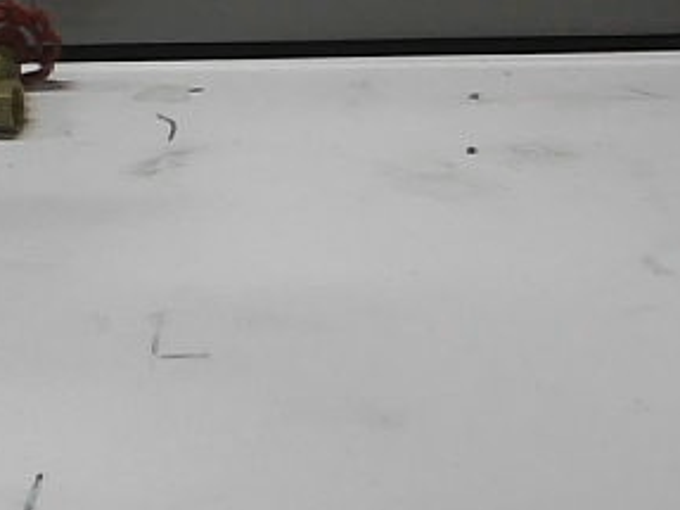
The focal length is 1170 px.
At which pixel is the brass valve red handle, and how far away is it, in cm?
(5, 43), 59.9 cm
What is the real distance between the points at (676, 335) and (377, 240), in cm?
12.9
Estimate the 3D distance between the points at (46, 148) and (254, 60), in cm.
13.5
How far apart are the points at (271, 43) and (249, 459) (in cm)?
34.8
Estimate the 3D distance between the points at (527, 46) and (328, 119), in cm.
14.1
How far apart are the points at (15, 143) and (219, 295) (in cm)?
17.6
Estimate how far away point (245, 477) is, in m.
0.348
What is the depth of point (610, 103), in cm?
59.9
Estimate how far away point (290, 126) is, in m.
0.580
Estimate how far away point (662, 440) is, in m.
0.361
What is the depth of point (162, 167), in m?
0.538
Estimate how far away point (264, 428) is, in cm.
36.9
